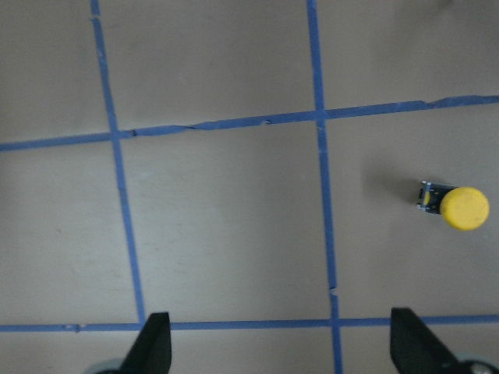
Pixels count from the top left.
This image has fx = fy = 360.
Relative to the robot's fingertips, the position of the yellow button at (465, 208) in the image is higher.
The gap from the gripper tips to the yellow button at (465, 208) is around 235 mm.
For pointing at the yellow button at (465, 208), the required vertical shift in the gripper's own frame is up.
